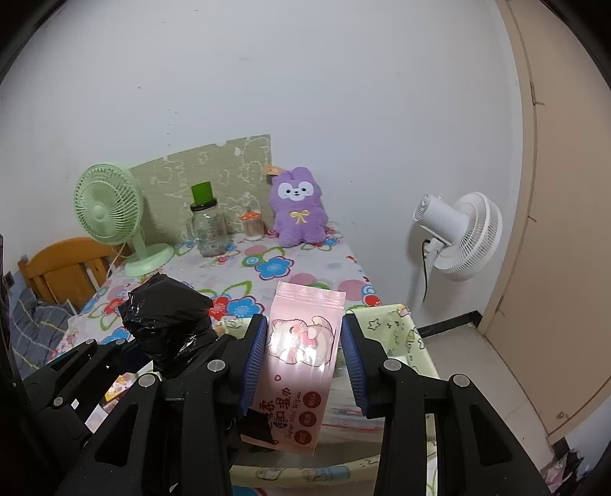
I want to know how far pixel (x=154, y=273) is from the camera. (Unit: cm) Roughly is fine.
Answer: 54
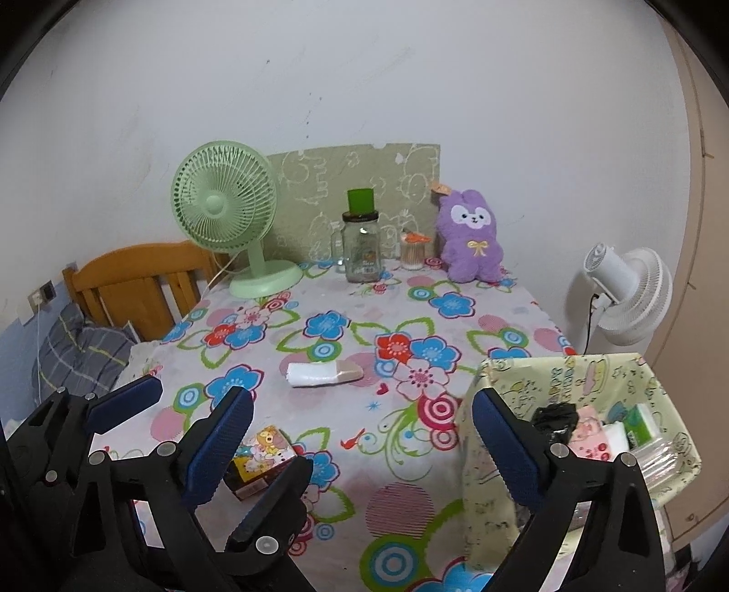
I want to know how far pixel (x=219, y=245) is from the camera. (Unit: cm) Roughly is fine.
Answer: 47
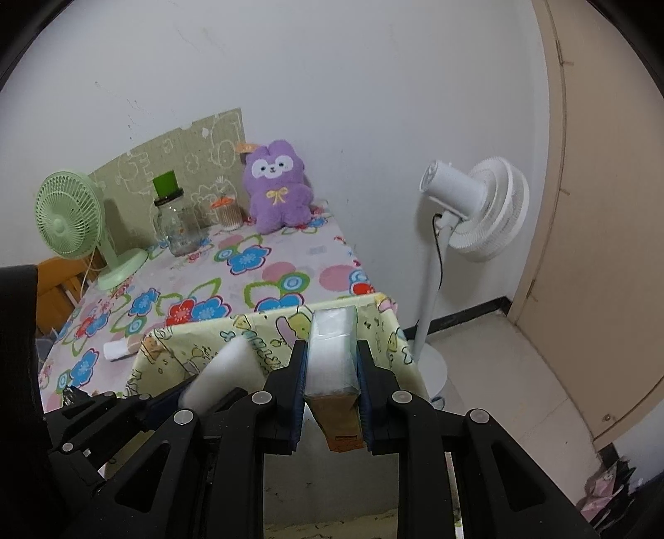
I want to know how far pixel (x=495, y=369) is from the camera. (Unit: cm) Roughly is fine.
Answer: 94
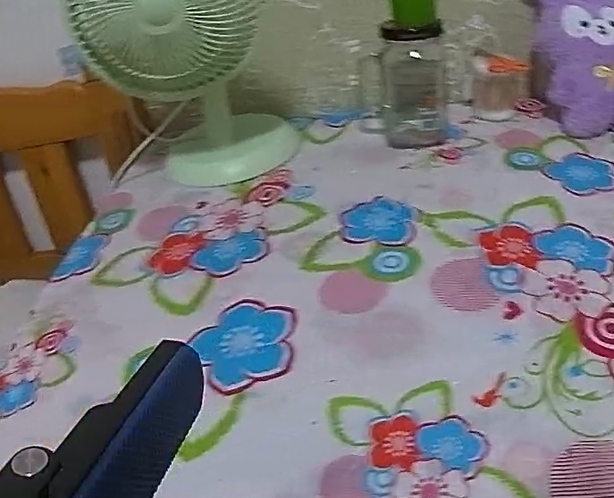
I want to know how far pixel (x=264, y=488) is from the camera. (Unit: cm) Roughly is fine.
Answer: 29
